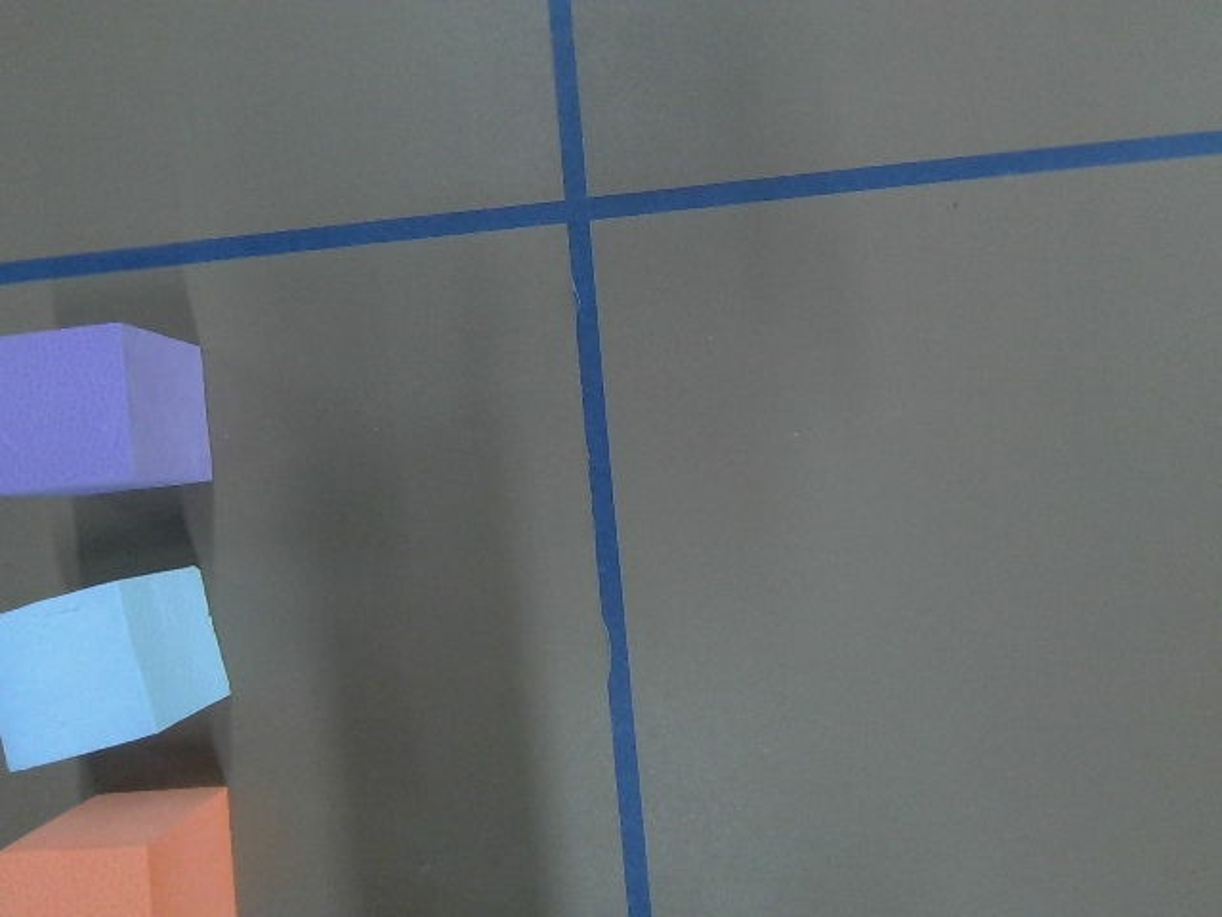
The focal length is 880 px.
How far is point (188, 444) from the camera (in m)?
0.375
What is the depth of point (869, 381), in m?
0.383
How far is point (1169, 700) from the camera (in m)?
0.375
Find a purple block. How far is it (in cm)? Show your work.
Pixel: (104, 411)
Endpoints: (91, 327), (107, 491)
Size in the image = sqrt((107 - 91)**2 + (491 - 327)**2) = 165 px
True size ~ 6.3 cm
Depth = focal length * true size / size in the image = 880 * 6.3 / 165 = 33.6 cm
